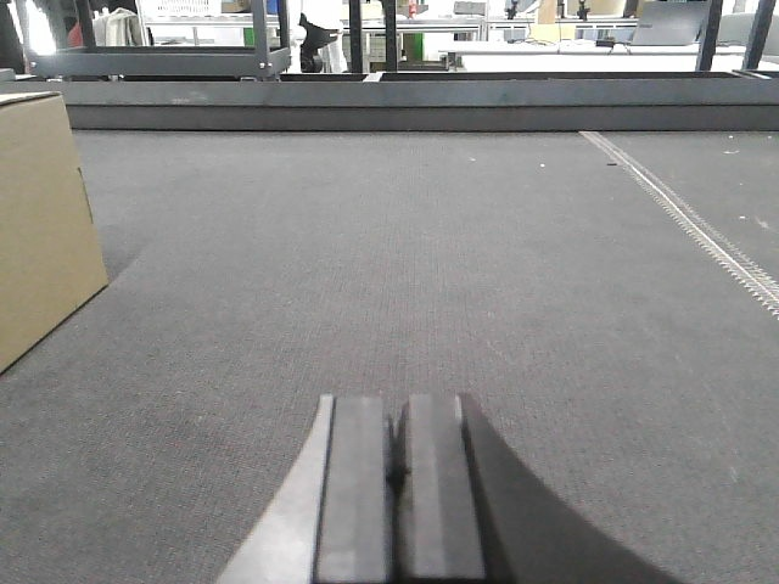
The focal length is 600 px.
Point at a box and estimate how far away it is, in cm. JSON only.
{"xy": [40, 218], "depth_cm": 41.9}
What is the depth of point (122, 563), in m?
0.247
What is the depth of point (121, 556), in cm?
25.0
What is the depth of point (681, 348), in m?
0.396
